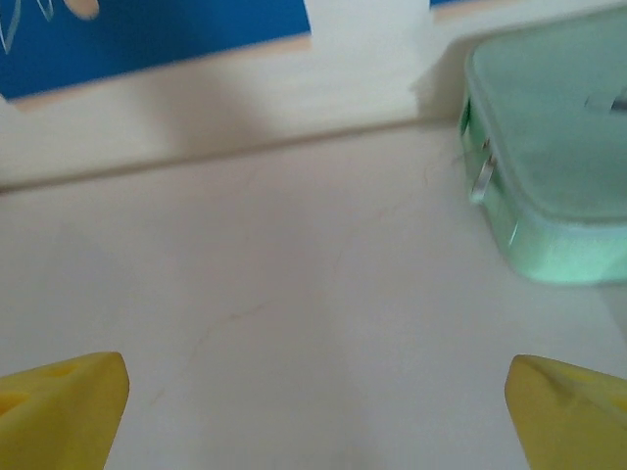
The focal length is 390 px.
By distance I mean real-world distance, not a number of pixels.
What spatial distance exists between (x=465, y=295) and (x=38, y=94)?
563mm

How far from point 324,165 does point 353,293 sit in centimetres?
18.0

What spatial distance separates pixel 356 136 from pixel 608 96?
0.262 m

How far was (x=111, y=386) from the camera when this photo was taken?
0.289ft

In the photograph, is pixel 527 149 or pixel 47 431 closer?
pixel 47 431

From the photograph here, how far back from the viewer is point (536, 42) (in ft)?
1.245

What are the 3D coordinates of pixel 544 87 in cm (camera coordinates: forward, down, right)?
(34.4, -13.3, 21.0)

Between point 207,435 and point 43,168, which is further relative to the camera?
point 43,168

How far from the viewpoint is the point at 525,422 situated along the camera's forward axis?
0.087m

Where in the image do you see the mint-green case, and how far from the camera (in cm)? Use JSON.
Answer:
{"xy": [557, 147], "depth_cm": 30.4}

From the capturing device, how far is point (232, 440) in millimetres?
323

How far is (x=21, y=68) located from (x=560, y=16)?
60.9 centimetres

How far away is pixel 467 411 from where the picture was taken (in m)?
0.294

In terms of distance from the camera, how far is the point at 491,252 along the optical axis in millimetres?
363

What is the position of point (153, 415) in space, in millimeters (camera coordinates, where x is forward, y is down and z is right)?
(350, 166, -145)

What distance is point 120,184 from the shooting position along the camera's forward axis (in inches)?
21.99

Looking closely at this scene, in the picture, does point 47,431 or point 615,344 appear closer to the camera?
point 47,431

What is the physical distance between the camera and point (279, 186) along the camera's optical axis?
1.572ft
